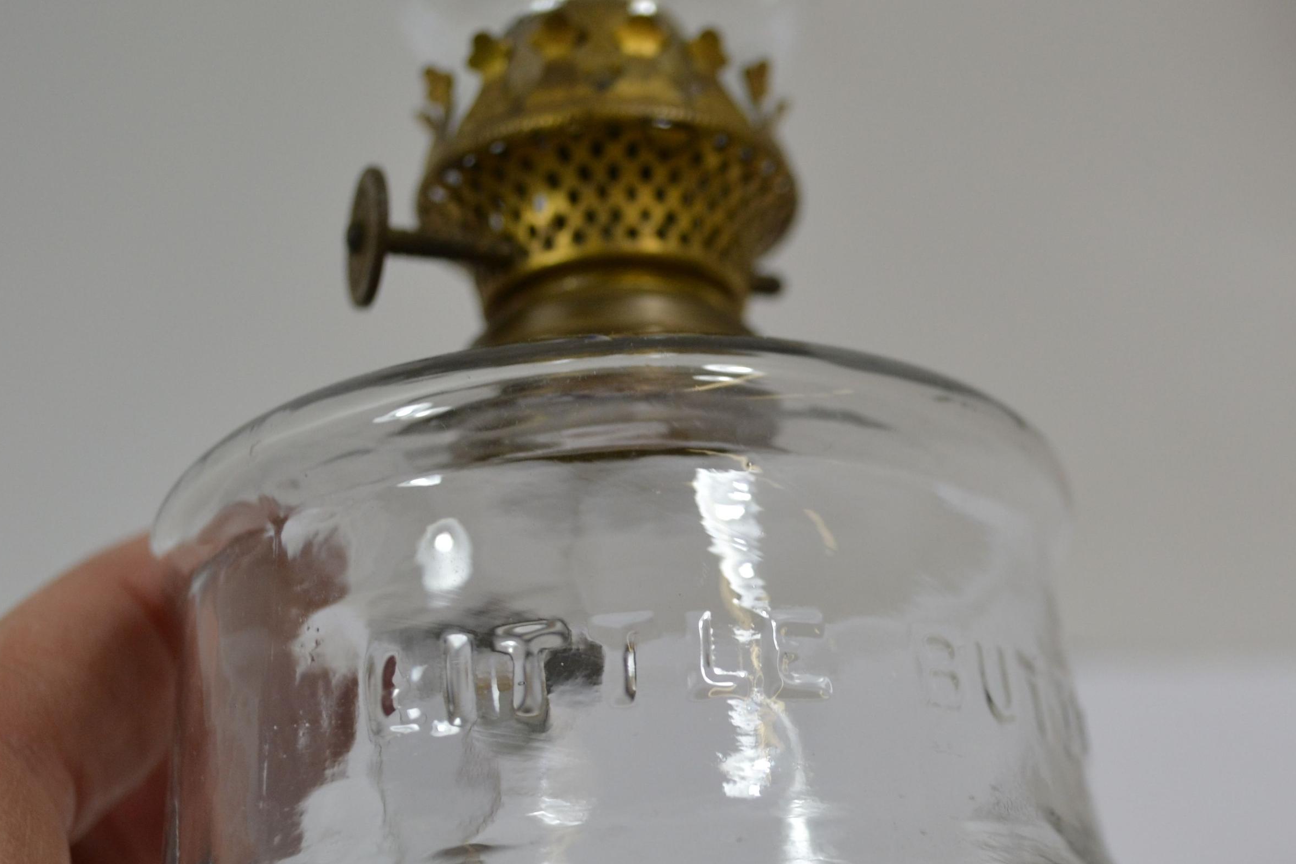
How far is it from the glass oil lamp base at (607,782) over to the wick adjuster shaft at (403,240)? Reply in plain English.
From the glass oil lamp base at (607,782) to the wick adjuster shaft at (403,240) it is 5.6 centimetres.
